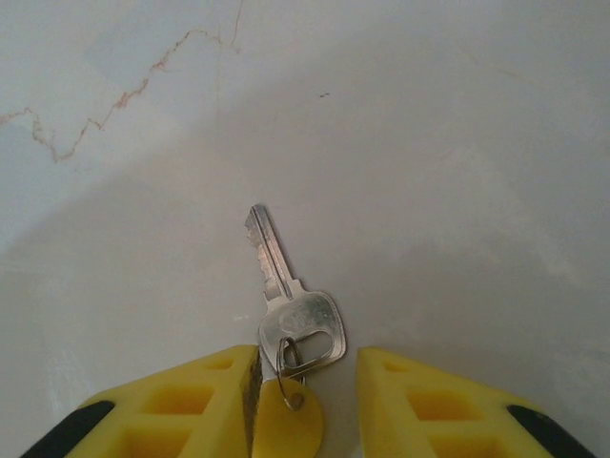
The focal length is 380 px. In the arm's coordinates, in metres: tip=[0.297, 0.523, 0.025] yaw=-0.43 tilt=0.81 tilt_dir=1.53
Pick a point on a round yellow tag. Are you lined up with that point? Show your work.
Round yellow tag: at (287, 424)
Where the gripper would land if it went straight down: (319, 360)
Gap right in the picture ≈ -0.009 m
Gap up in the picture ≈ -0.016 m
Picture right, in the arm's axes = (cos(yaw), sin(yaw)) = (cos(-0.43), sin(-0.43)) = (0.909, -0.417)
Picture up, in the arm's axes = (-sin(yaw), cos(yaw)) = (0.417, 0.909)
Move = gap right · picture right + gap up · picture up = -0.009 · (0.909, -0.417) + (-0.016) · (0.417, 0.909) = (-0.015, -0.011) m
Goal = tip + move = (0.297, 0.523) + (-0.015, -0.011) = (0.282, 0.512) m
Distance to move = √((-0.015)² + (-0.011)²) = 0.019 m
Lined up (within 0.02 m)? 0.019 < 0.02, so yes
